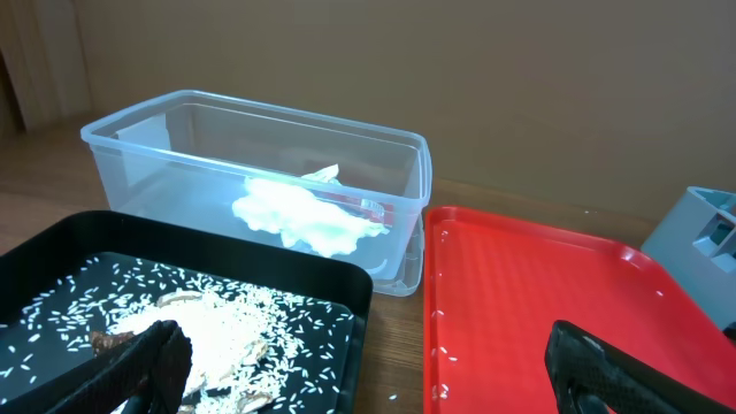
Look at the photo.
The actual distance between point (349, 64) and the napkin located at (298, 213) is close to 12.3 inches.
The depth of the napkin located at (298, 213) minus the depth of point (216, 338) comes out to 2.1 inches.
The camera is separated from point (38, 168) by 17.9 inches.
Relative to the camera, point (650, 71) is deeper than point (37, 330) by 10.0 inches.
